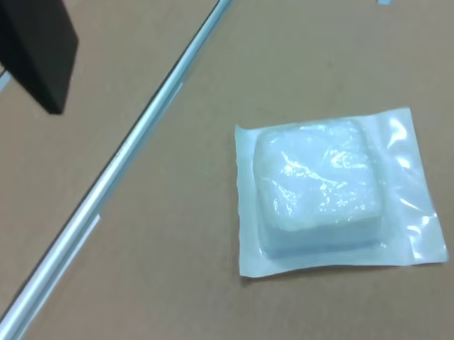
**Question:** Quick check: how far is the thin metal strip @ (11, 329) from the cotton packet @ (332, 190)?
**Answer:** About 14.0 centimetres.

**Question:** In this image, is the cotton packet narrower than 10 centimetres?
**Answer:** Yep.

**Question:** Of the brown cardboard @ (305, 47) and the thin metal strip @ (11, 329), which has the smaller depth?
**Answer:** The thin metal strip.

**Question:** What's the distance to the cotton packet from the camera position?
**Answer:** About 24.0 centimetres.

